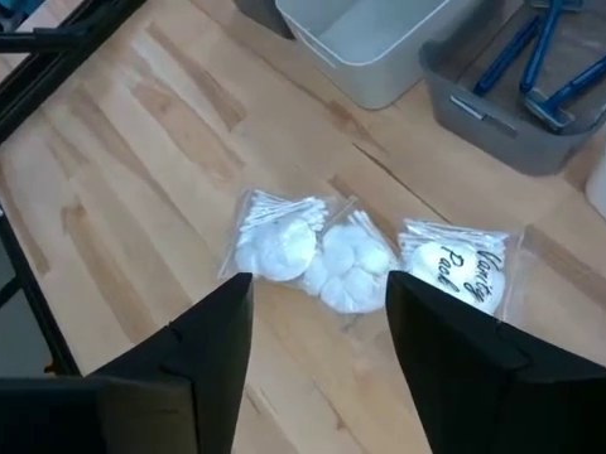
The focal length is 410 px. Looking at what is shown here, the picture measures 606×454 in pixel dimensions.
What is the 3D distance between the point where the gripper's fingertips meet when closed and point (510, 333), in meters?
0.046

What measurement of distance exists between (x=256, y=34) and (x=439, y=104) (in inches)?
10.00

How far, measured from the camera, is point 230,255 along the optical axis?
407 millimetres

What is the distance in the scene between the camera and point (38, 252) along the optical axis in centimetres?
48.8

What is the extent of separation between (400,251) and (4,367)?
5.879ft

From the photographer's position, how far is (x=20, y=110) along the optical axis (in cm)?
56.5

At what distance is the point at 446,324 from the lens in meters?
0.082

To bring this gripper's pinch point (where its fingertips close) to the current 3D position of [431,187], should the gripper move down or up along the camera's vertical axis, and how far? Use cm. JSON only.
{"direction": "up", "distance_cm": 5.4}

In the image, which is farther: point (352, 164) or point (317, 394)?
point (352, 164)

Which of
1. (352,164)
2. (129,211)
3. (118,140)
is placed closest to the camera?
(352,164)

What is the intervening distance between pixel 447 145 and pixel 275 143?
170mm

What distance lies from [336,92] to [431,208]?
16.0 cm

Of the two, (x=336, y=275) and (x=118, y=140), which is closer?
(x=336, y=275)

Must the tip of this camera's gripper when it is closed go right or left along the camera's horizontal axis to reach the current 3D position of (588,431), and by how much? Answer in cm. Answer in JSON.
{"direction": "right", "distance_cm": 2.8}

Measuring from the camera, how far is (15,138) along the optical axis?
0.569 metres

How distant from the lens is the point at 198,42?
1.689 ft

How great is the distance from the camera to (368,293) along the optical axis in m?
0.337

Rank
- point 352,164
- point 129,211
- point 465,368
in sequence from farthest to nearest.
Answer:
point 129,211 → point 352,164 → point 465,368

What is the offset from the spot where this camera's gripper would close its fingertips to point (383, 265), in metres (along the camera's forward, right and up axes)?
(0.226, 0.058, -0.013)

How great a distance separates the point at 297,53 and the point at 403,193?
210 millimetres

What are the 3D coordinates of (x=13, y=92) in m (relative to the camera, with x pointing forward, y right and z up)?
(0.577, -0.421, 0.195)

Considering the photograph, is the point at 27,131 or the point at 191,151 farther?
the point at 27,131

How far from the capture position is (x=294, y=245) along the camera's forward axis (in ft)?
1.180

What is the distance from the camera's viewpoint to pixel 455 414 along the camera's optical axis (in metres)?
0.081

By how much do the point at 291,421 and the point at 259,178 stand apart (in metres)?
0.231

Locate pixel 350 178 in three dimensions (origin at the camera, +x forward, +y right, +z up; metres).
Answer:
(0.396, 0.045, 0.046)

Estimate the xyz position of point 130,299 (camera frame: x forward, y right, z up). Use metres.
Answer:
(0.427, -0.182, -0.076)
